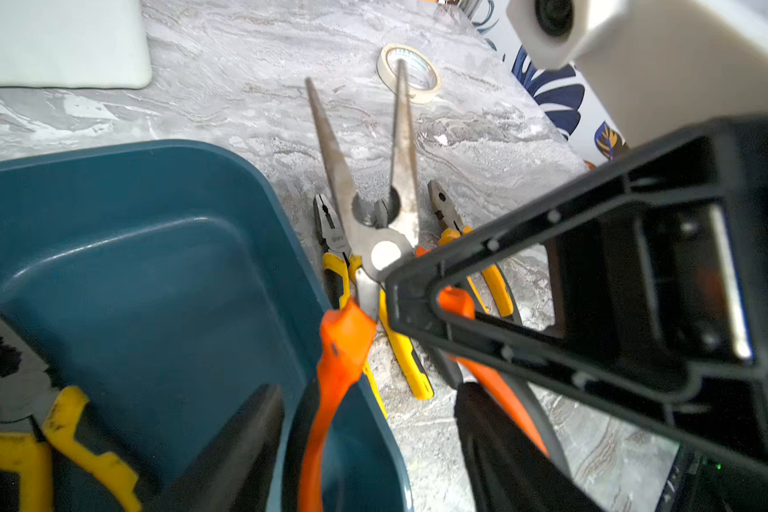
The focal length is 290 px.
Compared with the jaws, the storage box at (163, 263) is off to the left.
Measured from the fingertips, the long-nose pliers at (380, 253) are 1.8 in away.
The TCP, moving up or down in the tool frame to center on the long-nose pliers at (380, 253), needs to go 1.4 in up.
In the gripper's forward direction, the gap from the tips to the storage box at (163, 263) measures 4.0 in.
